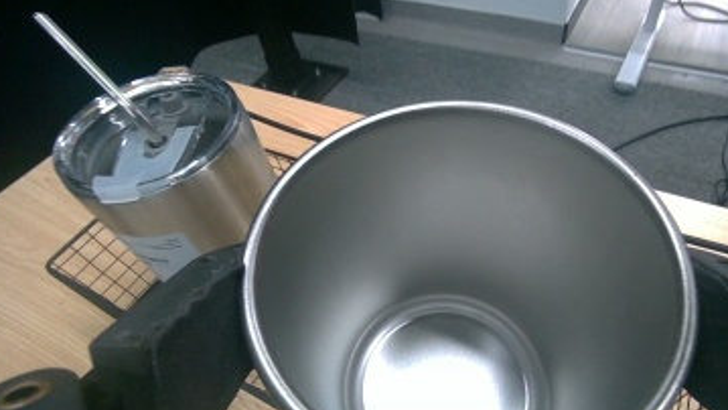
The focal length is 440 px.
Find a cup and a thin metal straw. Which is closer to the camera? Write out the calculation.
Cup: at (467, 299), depth ~ 13.0 cm
Thin metal straw: at (92, 65), depth ~ 19.7 cm
Comparison: 13.0 < 19.7
Closer to the camera: cup
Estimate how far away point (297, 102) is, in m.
0.49
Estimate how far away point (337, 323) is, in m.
0.11
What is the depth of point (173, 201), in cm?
19.3
